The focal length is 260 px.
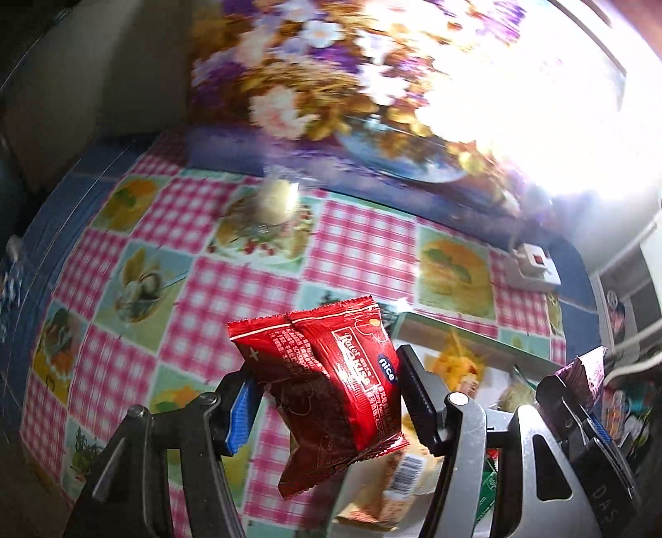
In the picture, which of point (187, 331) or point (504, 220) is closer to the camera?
point (187, 331)

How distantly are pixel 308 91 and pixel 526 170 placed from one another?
0.292 metres

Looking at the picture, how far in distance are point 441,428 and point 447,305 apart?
23.1 cm

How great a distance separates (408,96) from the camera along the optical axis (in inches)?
8.52

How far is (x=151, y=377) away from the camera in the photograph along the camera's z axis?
196mm

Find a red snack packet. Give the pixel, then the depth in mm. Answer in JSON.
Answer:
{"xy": [331, 385], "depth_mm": 82}

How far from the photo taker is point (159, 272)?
247 mm

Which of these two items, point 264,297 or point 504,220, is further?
point 504,220

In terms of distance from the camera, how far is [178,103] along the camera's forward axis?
329 mm

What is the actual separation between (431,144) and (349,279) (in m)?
0.191

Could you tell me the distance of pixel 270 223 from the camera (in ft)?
0.894

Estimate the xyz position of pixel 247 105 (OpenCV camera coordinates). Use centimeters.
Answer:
(-10.5, -22.6, 25.1)

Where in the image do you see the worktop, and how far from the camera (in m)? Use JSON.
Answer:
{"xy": [231, 298], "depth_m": 0.246}

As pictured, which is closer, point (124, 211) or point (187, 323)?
point (187, 323)

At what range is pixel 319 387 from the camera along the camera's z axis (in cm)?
8.4

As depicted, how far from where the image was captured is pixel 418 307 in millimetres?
266

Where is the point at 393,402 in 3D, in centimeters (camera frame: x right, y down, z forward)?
(2.5, 4.6, 9.1)

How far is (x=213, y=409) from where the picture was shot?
68 mm

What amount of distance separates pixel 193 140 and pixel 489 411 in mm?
428
